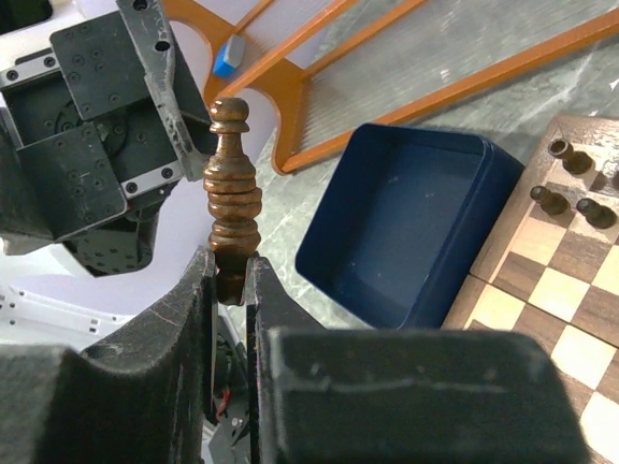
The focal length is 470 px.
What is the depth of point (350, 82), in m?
0.67
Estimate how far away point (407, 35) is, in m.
0.60
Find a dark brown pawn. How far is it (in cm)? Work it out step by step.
Position in the image: (577, 162)
Edge pixels: (551, 141), (587, 171)
Size in pixels = sqrt((587 - 551)**2 + (171 - 141)**2) = 47 px
True size ~ 3.4 cm
Distance from the camera = focal length * true size / size in pixels = 470 * 3.4 / 47 = 34.0 cm
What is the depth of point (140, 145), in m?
0.25
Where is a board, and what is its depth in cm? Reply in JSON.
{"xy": [574, 284], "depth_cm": 30.8}
